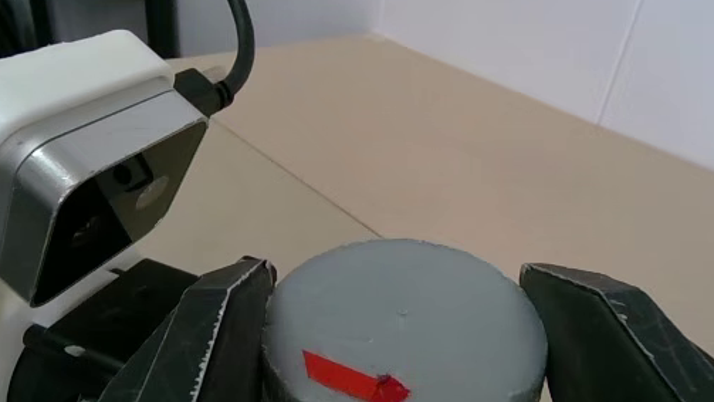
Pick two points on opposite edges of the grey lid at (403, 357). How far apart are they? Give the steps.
Actual size ~ 4.3 cm
Endpoints: (264, 348), (544, 368)
Size in pixels = sqrt((544 - 264)**2 + (368 - 348)**2) = 281 px
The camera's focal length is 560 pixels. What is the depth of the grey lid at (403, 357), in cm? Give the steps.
Depth = focal length * actual size / size in pixels = 560 * 4.3 / 281 = 8.6 cm
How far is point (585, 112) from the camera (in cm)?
68.1
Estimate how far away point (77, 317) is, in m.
0.145
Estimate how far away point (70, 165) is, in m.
0.098
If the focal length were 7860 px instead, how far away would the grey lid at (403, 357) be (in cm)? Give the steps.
Depth = focal length * actual size / size in pixels = 7860 * 4.3 / 281 = 120.3 cm
